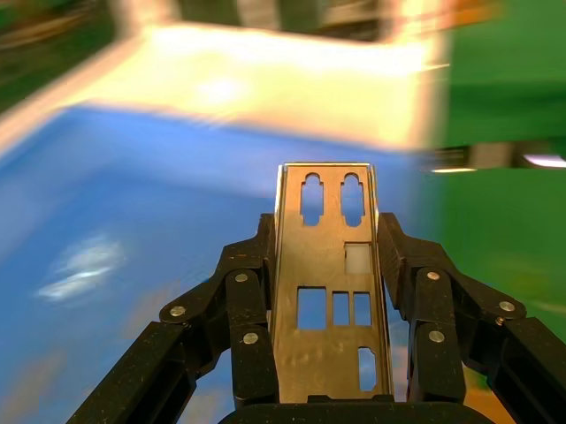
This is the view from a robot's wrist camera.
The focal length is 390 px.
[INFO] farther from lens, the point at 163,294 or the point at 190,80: The point at 190,80
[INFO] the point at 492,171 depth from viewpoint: 751 mm
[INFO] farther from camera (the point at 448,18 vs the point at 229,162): The point at 448,18
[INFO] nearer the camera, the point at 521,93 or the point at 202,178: The point at 202,178
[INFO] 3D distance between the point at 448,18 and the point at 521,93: 485 mm
